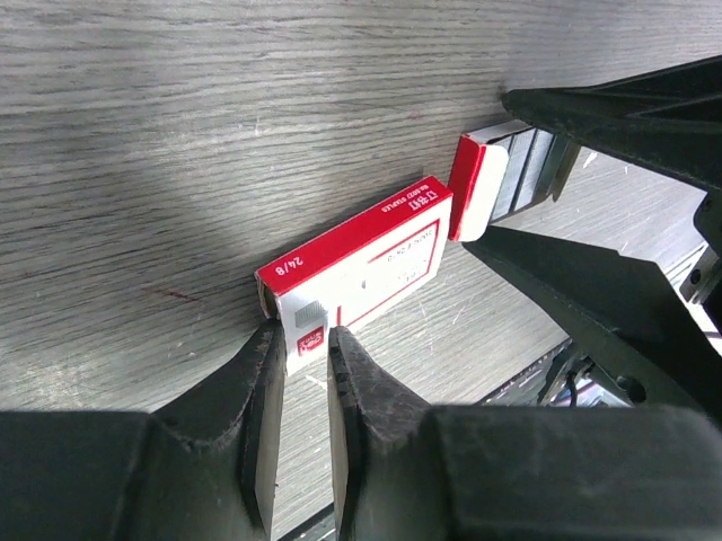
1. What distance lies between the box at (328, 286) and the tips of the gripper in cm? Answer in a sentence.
I estimate 1.9 cm.
